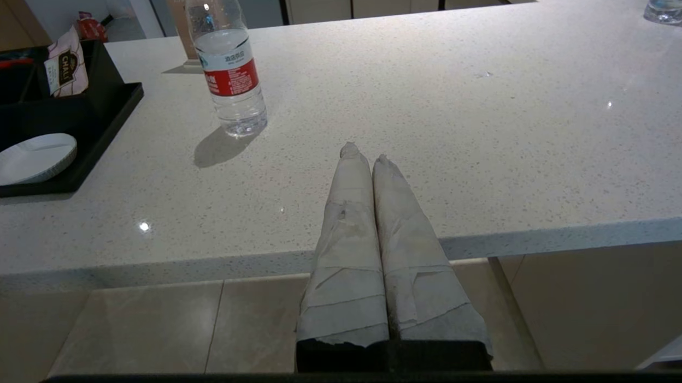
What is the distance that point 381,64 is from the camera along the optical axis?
1.931 feet

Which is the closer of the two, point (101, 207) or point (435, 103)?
point (101, 207)

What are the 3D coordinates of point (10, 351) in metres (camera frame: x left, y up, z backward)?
(0.951, -0.461, -0.999)

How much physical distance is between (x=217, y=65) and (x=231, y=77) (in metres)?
0.020

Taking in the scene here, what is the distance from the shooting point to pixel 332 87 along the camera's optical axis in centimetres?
54.8

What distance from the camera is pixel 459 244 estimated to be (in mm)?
337

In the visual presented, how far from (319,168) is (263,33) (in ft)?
1.508

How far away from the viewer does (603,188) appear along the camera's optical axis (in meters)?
0.357

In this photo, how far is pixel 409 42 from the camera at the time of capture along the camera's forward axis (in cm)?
64.3

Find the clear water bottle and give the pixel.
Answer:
(228,72)

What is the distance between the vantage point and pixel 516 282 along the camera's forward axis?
1093 mm

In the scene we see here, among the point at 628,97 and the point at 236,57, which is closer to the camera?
the point at 236,57

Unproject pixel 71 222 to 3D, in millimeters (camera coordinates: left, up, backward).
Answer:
(294, -34, -380)

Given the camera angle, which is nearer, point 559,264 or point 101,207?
point 101,207

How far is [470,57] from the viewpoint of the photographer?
58.2 cm

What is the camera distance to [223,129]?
0.476 metres

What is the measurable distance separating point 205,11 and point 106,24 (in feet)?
12.349

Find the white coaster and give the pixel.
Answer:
(30, 158)

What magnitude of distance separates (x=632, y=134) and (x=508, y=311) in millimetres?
902
